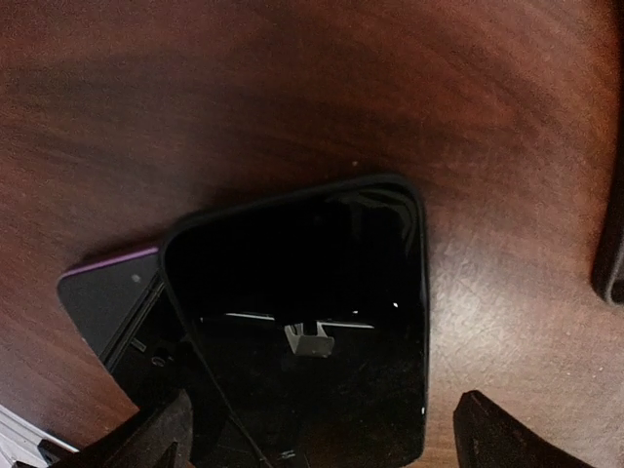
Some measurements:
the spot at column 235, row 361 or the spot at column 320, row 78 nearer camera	The spot at column 320, row 78.
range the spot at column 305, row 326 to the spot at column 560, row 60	11.5 cm.
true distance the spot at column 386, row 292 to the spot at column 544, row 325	7.6 cm.
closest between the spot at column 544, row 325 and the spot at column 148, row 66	The spot at column 148, row 66.
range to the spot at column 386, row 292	9.4 cm.
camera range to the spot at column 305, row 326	9.7 cm.
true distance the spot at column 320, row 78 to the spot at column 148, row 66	4.9 cm.
